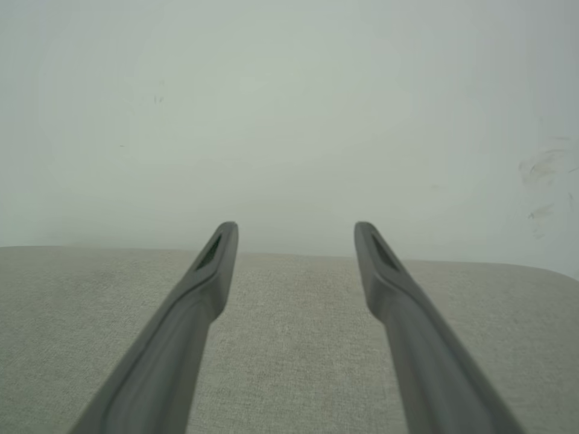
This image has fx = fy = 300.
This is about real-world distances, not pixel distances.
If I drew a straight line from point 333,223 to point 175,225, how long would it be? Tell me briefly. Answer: About 14 inches apart.
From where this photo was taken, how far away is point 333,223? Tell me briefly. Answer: I'd say 25 inches.
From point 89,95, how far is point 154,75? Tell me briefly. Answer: The distance is about 6 inches.
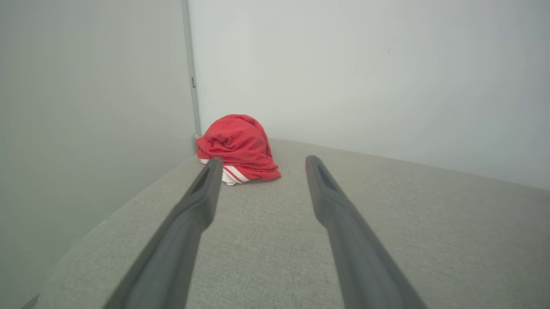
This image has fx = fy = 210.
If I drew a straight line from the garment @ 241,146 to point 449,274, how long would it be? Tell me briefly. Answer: About 13 inches apart.
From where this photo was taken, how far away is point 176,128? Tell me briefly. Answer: I'd say 30 inches.
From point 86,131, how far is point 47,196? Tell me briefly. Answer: The distance is about 6 inches.
